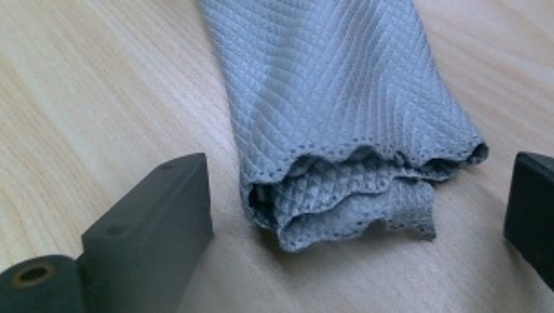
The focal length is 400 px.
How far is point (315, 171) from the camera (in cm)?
9.0
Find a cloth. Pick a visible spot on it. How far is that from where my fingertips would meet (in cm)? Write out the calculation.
Where the fingertips would meet: pixel (354, 175), depth ≈ 11.2 cm
Cloth: pixel (338, 90), depth ≈ 9.8 cm
Ahead = object depth - fingertip depth = 9.8 - 11.2 = -1.4 cm
Right of the fingertips ≈ -0.5 cm
Down from the fingertips ≈ -2.2 cm
Straight-line distance = √(ahead² + right² + down²) = √((-1.4)² + (-0.5)² + (-2.2)²) = 2.7 cm
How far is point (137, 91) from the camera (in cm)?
12.9
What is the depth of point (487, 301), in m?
0.097
